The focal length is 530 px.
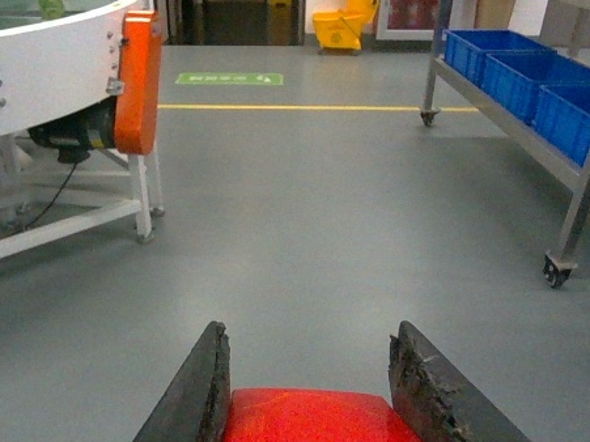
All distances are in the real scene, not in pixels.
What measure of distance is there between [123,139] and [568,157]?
1.439 metres

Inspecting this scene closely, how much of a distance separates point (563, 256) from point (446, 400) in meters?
1.900

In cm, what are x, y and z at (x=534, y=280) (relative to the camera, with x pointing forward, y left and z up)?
(185.8, -80.9, -20.2)

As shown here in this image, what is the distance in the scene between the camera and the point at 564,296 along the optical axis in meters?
1.795

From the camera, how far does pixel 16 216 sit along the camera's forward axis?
6.539ft

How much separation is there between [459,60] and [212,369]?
2.811 m

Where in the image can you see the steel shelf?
(542, 3)

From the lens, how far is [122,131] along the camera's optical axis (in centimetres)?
154.2

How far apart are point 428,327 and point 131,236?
44.21 inches

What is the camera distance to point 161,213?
2.141 meters

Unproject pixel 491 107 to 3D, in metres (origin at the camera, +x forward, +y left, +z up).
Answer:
(2.236, -0.811, 0.473)

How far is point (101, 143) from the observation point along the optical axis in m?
1.579

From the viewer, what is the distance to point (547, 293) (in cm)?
180.4

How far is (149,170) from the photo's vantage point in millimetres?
2073

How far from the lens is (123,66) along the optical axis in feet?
5.068
